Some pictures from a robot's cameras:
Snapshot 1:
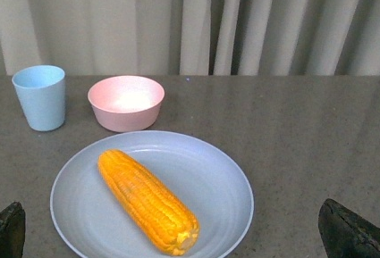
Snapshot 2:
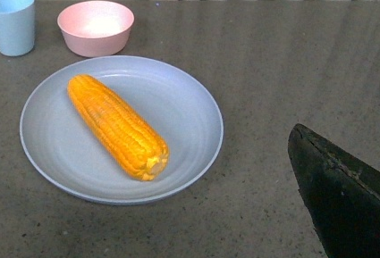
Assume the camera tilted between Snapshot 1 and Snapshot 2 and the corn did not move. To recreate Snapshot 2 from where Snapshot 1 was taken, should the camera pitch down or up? down
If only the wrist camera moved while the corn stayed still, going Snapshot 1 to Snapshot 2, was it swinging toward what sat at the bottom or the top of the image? the bottom
